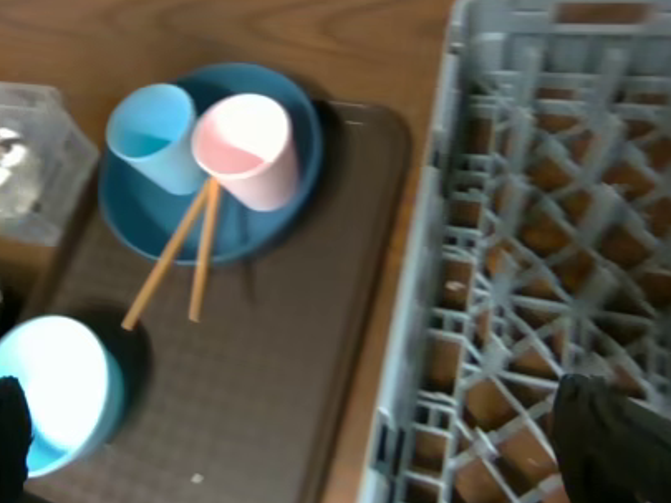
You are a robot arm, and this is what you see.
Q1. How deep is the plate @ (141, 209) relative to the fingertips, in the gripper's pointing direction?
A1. 39.2 cm from the fingertips.

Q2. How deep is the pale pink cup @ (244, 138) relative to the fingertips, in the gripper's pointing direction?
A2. 35.8 cm from the fingertips.

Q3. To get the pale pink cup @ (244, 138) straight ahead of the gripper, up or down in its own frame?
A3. Go down.

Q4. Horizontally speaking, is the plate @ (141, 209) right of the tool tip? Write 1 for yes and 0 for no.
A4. 0

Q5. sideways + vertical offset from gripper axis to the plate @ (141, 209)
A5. The gripper should go 13.1 cm left and 12.6 cm down.

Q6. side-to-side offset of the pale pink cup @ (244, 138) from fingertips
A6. Something like 3.0 cm left.

